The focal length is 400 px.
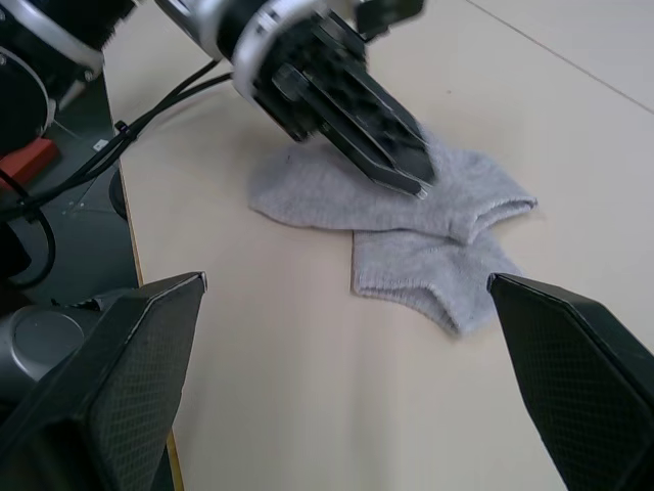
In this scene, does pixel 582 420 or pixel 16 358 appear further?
pixel 16 358

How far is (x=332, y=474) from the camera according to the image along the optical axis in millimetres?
170

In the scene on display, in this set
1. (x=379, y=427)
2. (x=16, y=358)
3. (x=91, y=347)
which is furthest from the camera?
(x=16, y=358)

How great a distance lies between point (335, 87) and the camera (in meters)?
0.190

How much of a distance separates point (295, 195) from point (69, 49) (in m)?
0.170

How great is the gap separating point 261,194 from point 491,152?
0.156 metres

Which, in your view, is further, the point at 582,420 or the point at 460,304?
the point at 460,304

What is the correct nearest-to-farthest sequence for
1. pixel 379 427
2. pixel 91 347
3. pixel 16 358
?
pixel 91 347
pixel 379 427
pixel 16 358

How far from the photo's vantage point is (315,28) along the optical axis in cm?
18.8

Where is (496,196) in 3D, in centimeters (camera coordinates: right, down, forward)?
(10.1, -2.7, 23.8)

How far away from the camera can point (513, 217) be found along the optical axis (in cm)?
23.0

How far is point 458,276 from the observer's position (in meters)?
0.213

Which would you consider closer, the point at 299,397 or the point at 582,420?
the point at 582,420

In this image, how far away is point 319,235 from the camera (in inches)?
9.65

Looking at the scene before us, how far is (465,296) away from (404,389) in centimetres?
5.8

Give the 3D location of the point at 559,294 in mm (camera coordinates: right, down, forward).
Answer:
(47, 10, 80)

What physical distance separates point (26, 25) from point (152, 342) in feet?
0.858

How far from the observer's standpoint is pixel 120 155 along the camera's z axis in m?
0.330

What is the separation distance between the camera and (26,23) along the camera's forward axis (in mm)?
232

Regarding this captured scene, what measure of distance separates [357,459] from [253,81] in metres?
0.180

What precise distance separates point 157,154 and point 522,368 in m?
0.312

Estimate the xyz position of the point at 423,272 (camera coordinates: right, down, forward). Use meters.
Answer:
(0.053, 0.017, 0.218)

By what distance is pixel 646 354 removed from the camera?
0.205 feet
